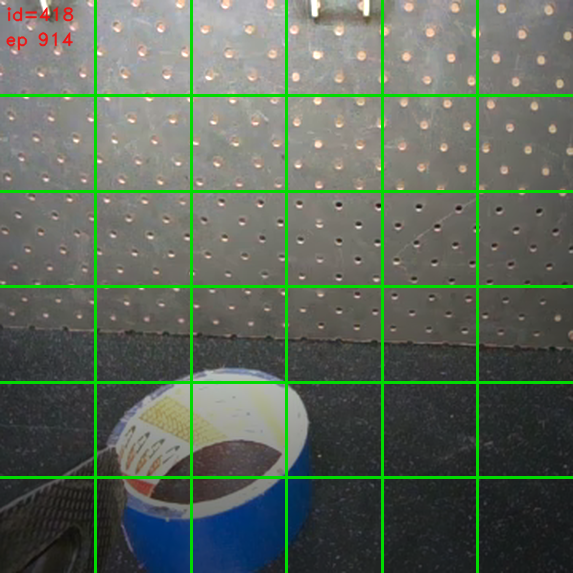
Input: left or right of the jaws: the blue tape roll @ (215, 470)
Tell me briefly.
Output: Left, no doubt.
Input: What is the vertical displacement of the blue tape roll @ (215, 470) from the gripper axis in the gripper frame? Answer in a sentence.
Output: Jog 14.3cm down.
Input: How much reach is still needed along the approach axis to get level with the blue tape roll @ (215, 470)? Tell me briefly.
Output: About 12.6cm, forward only.
